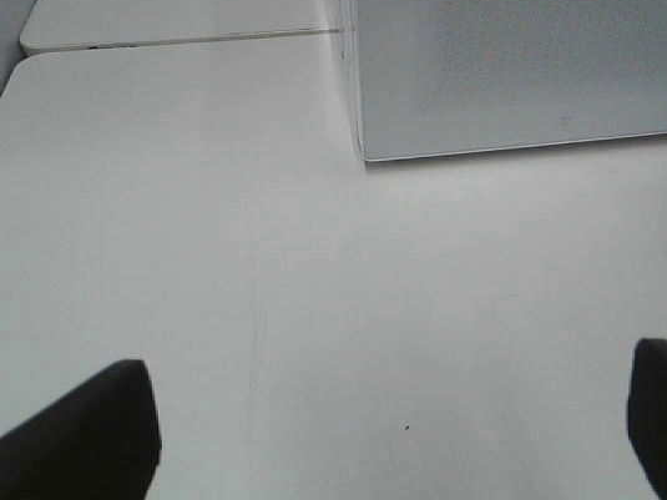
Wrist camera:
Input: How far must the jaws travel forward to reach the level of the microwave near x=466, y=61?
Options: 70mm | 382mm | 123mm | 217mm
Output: 382mm
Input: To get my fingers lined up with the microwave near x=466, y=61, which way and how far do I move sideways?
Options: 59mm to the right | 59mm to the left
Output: 59mm to the right
